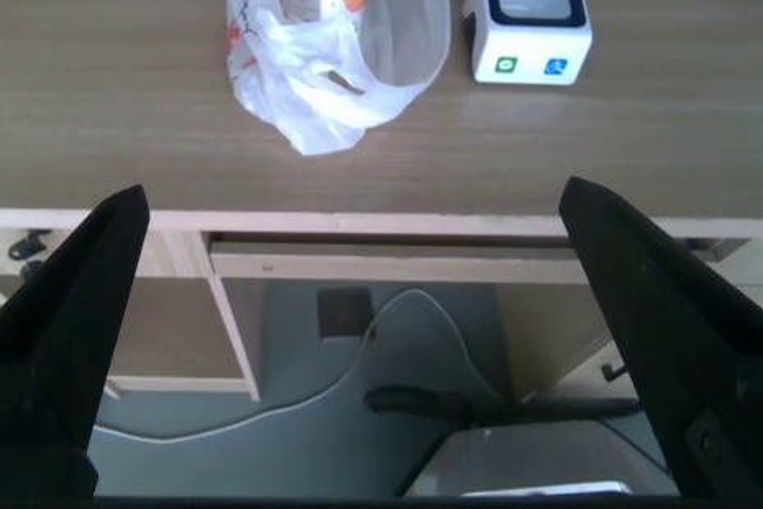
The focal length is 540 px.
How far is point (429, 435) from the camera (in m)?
1.02
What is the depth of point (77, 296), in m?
0.09
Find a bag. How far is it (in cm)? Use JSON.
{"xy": [286, 55], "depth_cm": 36.6}
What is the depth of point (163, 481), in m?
0.99
